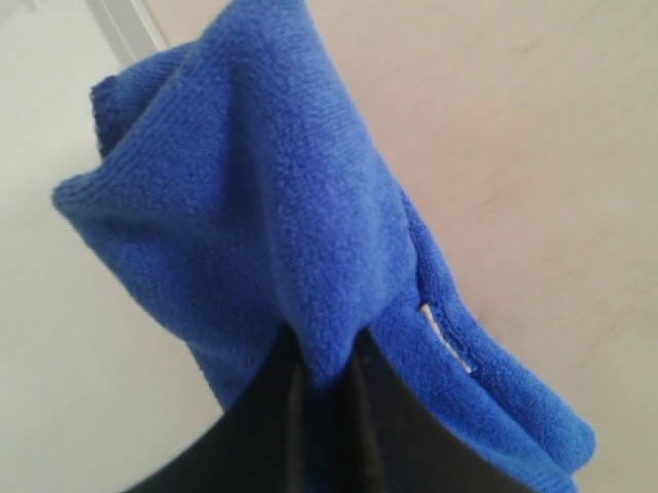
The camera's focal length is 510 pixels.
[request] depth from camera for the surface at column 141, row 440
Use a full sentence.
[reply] In this image, the depth of the surface at column 141, row 440 is roughly 7.9 inches.
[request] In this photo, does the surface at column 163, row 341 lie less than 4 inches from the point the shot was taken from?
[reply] no
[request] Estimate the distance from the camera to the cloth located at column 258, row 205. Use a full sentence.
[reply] The depth at the cloth located at column 258, row 205 is 4.6 inches.
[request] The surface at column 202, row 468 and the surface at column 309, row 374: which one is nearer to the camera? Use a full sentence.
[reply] Of the surface at column 202, row 468 and the surface at column 309, row 374, nearest the camera position is the surface at column 202, row 468.
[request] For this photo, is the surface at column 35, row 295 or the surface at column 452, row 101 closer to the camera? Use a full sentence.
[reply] Weighing the surface at column 35, row 295 against the surface at column 452, row 101 for camera distance, the nearer is the surface at column 452, row 101.
